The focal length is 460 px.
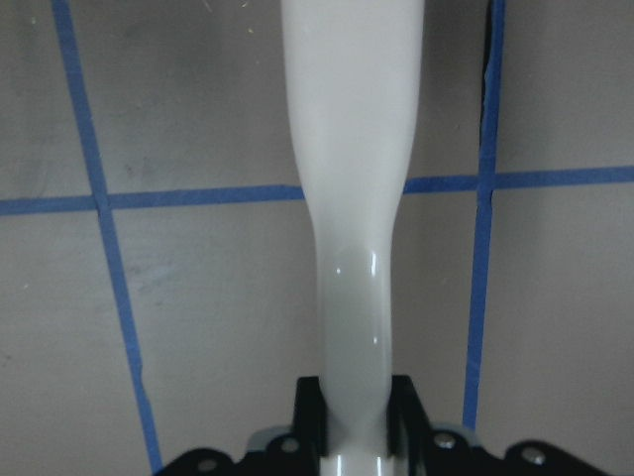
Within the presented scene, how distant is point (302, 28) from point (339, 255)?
6.2 centimetres

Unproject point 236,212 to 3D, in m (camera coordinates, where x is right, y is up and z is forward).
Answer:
(-0.052, 0.017, 0.289)

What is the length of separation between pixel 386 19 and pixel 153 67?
0.185 meters

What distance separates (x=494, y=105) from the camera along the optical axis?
0.858 feet

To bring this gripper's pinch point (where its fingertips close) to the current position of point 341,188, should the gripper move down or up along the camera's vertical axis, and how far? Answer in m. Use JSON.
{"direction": "up", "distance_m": 0.072}

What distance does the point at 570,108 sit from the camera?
26.1 centimetres

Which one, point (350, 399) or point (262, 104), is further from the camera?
point (262, 104)

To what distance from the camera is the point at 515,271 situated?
296 mm

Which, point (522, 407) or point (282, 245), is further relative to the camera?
point (522, 407)

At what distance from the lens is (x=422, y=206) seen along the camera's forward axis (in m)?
0.284

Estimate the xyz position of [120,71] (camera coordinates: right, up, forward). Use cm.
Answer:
(-11.3, 9.6, 26.2)

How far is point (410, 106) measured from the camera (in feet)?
0.423

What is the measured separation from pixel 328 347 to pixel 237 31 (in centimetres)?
19.5

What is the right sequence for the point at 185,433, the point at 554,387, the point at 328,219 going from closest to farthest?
the point at 328,219
the point at 554,387
the point at 185,433

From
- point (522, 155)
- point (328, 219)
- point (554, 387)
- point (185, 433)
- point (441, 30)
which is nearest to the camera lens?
point (328, 219)

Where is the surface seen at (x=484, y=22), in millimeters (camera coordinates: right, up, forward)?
(90, 117, 247)

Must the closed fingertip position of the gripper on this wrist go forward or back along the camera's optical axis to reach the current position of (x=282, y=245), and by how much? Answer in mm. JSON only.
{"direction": "forward", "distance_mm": 135}

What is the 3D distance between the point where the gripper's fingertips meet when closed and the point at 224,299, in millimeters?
168

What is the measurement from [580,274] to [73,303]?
0.337m

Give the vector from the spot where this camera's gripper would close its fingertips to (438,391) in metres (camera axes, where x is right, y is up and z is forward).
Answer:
(0.074, -0.051, 0.169)

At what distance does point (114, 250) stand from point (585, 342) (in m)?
0.322

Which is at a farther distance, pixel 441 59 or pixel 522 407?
pixel 522 407

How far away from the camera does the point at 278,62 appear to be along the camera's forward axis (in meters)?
0.258

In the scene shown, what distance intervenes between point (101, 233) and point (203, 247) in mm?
66

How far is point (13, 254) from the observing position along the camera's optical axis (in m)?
0.303

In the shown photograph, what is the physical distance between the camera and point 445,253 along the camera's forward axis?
29.4 centimetres

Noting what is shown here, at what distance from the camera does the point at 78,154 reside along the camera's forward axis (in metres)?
0.279
